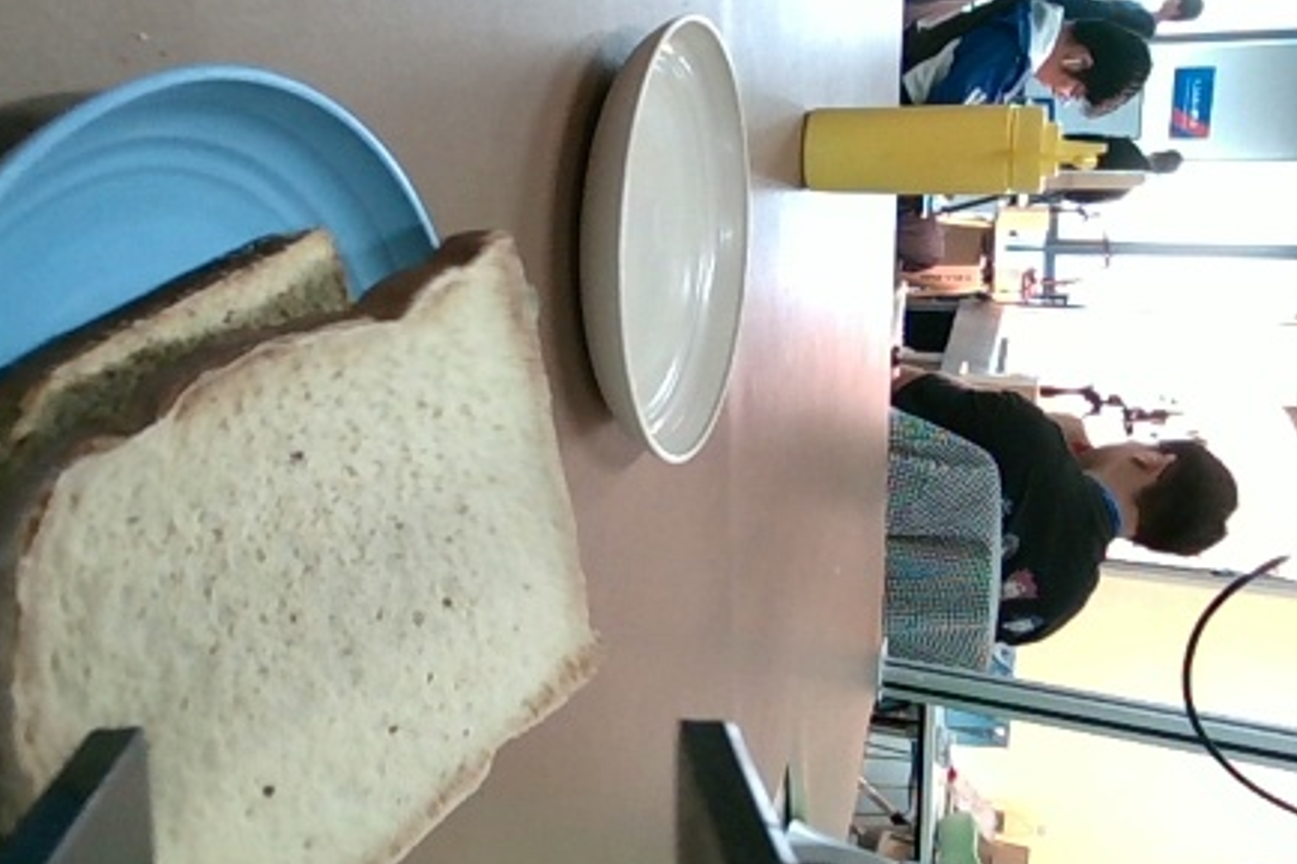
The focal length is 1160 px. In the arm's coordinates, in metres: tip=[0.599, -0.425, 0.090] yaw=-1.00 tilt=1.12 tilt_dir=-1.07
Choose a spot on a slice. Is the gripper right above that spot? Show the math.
Slice: pixel (312, 575)
Spot straight below the gripper: (149, 703)
Error right in the image ≈ 0.040 m
Error up in the image ≈ 0.007 m
Image right, in the arm's axes = (cos(yaw), sin(yaw)) = (cos(-1.00), sin(-1.00)) = (0.540, -0.841)
Image up, in the arm's axes = (-sin(yaw), cos(yaw)) = (0.841, 0.540)
Move = error right × image right + error up × image up = 0.040 × (0.540, -0.841) + 0.007 × (0.841, 0.540) = (0.027, -0.030) m
Goal = tip + move = (0.599, -0.425) + (0.027, -0.030) = (0.626, -0.455) m
Length of the move = √(0.027² + (-0.030)²) = 0.040 m
Lined up (within 0.02 m)? 0.040 ≥ 0.02, so no
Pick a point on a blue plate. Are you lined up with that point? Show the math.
Blue plate: pixel (171, 168)
Spot straight below the gripper: (149, 703)
Error right in the image ≈ 0.062 m
Error up in the image ≈ 0.084 m
Image right, in the arm's axes = (cos(yaw), sin(yaw)) = (cos(-1.00), sin(-1.00)) = (0.540, -0.841)
Image up, in the arm's axes = (-sin(yaw), cos(yaw)) = (0.841, 0.540)
Move = error right × image right + error up × image up = 0.062 × (0.540, -0.841) + 0.084 × (0.841, 0.540) = (0.104, -0.007) m
Goal = tip + move = (0.599, -0.425) + (0.104, -0.007) = (0.703, -0.432) m
Length of the move = √(0.104² + (-0.007)²) = 0.104 m
Lined up (within 0.02 m)? 0.104 ≥ 0.02, so no
